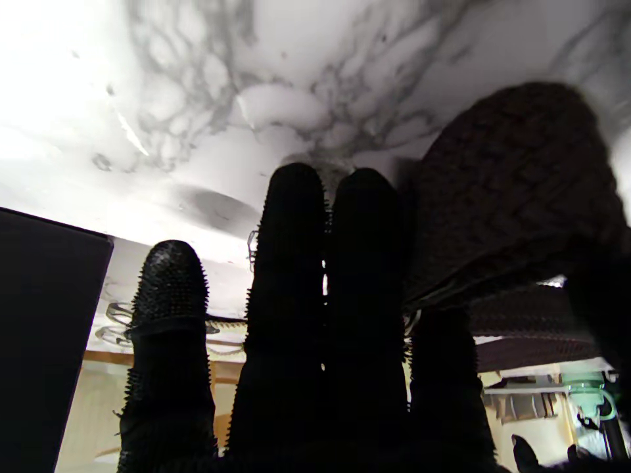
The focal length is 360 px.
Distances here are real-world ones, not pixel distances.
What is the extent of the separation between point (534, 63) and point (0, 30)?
4.18 inches

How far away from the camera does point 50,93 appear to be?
87mm

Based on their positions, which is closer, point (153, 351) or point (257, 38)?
point (257, 38)

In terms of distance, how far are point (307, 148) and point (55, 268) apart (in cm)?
10.7

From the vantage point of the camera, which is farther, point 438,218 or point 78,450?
point 78,450

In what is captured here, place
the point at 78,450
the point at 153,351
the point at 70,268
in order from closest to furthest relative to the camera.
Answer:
the point at 153,351 → the point at 70,268 → the point at 78,450

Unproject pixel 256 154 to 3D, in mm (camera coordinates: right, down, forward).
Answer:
(-16, -23, 104)

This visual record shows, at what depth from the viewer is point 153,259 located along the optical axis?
0.105 metres

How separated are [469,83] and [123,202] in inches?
4.53

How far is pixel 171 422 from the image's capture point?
3.70 inches

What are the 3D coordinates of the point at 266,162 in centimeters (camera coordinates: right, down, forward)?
(-1.4, -2.2, 10.7)

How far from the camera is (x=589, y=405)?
2.336 ft

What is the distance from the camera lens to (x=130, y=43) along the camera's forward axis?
7.4 centimetres

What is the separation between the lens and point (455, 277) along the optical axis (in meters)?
0.081

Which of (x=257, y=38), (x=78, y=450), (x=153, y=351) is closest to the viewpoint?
(x=257, y=38)

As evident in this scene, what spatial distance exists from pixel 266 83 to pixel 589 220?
71mm

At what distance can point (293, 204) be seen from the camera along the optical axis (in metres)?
0.091

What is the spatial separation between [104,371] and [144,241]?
1.629 feet

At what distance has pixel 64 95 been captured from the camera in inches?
3.43

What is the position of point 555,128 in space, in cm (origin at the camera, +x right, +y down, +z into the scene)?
(5.0, -2.2, 7.0)

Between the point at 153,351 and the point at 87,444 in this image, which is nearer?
the point at 153,351

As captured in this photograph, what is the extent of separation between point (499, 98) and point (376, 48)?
0.030m

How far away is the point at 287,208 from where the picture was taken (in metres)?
0.091
